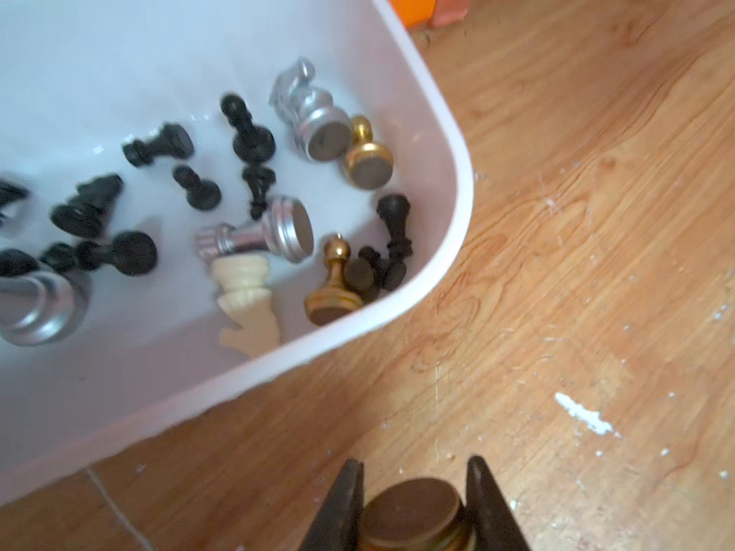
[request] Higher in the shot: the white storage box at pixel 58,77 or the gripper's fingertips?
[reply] the white storage box at pixel 58,77
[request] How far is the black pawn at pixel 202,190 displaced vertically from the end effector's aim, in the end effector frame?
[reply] 2.1 inches up
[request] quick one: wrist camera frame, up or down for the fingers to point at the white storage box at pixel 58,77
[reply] up
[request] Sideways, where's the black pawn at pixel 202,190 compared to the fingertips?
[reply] 4.1 inches left
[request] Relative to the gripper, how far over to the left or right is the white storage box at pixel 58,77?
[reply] 6.1 inches left
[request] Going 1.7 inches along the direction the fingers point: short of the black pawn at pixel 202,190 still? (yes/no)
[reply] yes
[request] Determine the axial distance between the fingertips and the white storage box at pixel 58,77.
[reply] about 4.1 inches
